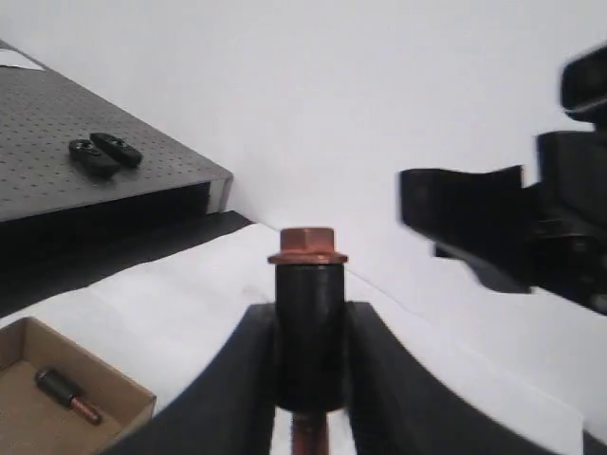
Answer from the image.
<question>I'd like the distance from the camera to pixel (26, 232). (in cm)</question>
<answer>55.5 centimetres</answer>
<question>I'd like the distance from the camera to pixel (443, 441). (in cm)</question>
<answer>6.2 centimetres</answer>
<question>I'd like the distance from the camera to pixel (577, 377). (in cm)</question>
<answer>60.8 centimetres</answer>
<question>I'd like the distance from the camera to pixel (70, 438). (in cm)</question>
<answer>37.2 centimetres</answer>
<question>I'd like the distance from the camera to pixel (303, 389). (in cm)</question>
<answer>10.7 centimetres</answer>
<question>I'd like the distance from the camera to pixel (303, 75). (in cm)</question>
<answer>74.3 centimetres</answer>
